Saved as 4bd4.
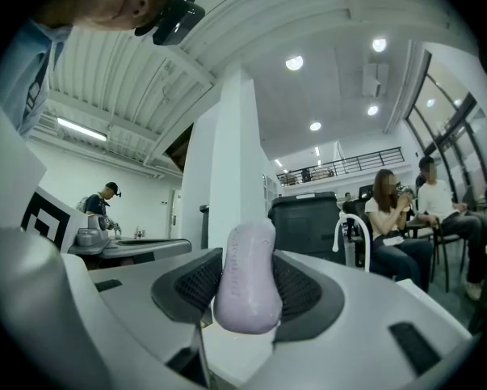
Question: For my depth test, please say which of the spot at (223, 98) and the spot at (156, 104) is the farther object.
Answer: spot at (156, 104)

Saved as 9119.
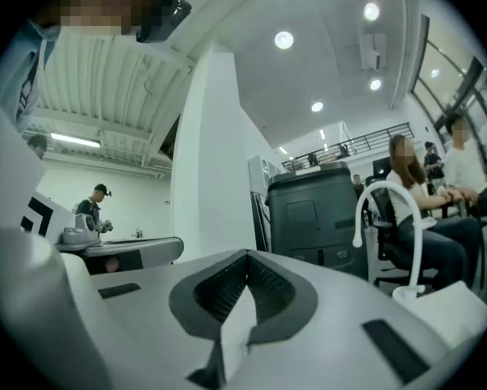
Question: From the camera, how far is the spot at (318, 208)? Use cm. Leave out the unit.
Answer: 49

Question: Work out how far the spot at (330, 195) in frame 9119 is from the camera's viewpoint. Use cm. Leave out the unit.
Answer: 47

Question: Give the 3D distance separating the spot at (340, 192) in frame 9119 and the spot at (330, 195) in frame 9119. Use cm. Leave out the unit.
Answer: 5

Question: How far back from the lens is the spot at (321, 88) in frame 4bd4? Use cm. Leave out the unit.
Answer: 287

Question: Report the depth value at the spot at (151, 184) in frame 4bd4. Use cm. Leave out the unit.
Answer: 311

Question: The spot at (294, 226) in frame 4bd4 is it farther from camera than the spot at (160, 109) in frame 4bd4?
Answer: no

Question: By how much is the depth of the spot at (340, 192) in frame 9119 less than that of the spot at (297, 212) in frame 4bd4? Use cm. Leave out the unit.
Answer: 38

